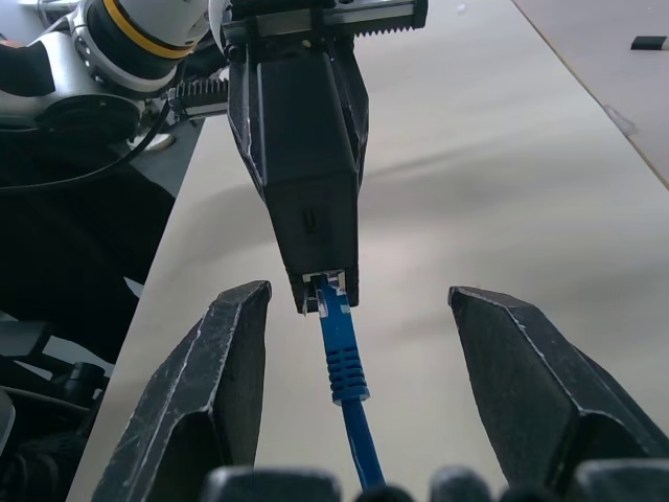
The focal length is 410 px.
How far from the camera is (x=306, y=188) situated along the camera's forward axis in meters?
0.092

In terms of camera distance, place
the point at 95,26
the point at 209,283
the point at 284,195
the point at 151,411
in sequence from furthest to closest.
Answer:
the point at 209,283, the point at 95,26, the point at 284,195, the point at 151,411

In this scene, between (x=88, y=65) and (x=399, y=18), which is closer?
(x=399, y=18)

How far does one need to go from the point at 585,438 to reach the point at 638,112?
12.91 inches

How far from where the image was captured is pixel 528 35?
1.323ft

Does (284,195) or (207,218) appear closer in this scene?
(284,195)

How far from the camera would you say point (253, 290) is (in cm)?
8.4

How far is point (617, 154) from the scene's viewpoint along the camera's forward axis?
277mm

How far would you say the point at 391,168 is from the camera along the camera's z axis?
32.8 cm

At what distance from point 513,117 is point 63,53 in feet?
1.056

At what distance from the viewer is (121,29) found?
222mm

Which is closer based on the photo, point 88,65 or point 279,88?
point 279,88

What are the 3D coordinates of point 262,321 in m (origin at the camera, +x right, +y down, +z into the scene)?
(-0.014, 0.015, 0.089)

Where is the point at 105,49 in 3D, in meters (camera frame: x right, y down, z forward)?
(-0.128, -0.114, 0.233)

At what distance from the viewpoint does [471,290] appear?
93mm

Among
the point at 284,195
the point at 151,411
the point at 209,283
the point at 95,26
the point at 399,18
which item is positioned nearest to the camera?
the point at 151,411

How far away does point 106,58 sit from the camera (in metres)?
0.237

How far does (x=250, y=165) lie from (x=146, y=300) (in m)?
0.254

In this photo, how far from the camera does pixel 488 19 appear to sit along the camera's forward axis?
0.446 m

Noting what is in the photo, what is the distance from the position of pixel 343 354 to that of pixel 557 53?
39.4cm

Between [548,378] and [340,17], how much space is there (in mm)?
113

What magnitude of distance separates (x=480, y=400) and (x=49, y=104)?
0.958 ft

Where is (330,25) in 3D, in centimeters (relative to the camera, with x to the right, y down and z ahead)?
(0.0, -6.8, 12.4)
